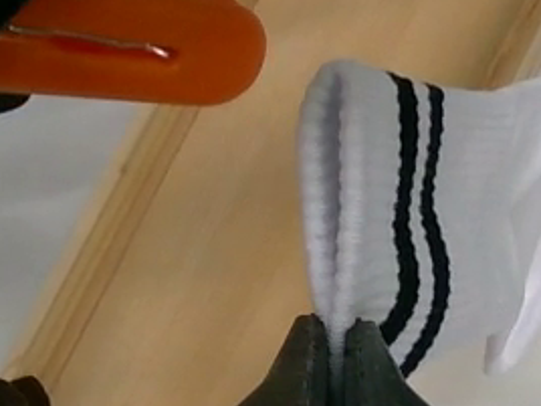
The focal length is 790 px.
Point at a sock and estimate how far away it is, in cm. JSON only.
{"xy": [424, 176], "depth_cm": 17.2}
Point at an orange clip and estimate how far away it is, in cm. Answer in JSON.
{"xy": [124, 25], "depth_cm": 8.7}
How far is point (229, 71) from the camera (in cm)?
9.8
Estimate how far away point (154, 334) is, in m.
0.569
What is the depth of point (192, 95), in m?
0.097
